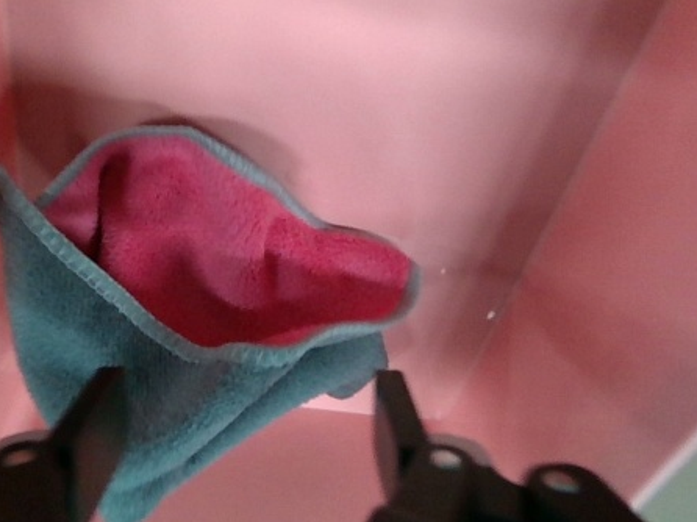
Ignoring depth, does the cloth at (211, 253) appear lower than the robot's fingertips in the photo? no
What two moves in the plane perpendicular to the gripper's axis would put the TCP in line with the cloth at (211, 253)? 20 mm left and 23 mm up
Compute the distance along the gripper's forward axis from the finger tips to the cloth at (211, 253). 70 mm
